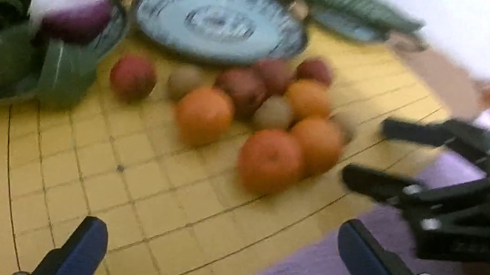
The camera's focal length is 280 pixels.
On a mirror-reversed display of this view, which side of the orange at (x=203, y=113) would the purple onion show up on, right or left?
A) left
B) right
B) right
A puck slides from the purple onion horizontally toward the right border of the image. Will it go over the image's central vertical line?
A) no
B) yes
B) yes
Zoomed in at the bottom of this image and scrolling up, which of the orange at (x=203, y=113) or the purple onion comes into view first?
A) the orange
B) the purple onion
A) the orange
